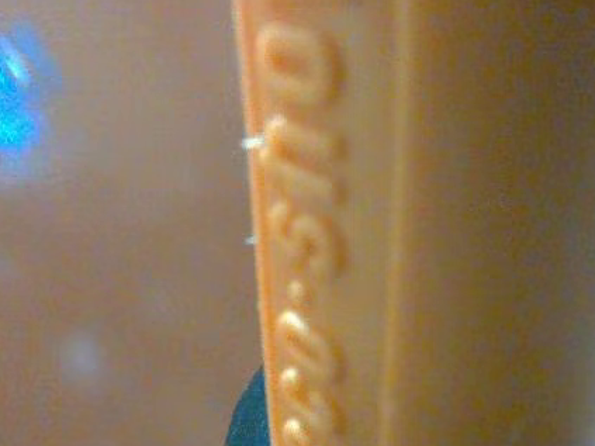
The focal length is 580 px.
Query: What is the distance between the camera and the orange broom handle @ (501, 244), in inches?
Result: ~1.8 in
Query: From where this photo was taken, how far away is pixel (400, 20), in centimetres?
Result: ~4.3 cm
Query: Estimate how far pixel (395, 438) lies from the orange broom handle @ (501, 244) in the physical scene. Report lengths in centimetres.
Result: ~2.3 cm
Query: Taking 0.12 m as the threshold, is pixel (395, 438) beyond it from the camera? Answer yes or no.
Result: No
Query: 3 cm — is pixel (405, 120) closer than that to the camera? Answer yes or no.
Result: No
